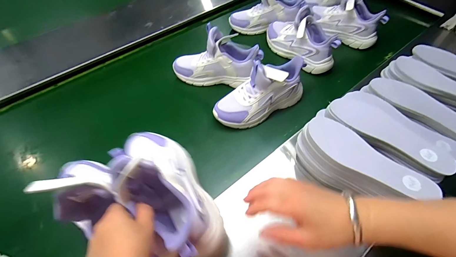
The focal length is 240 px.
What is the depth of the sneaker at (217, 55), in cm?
62.8
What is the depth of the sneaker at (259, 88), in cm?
55.5
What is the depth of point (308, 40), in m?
0.644
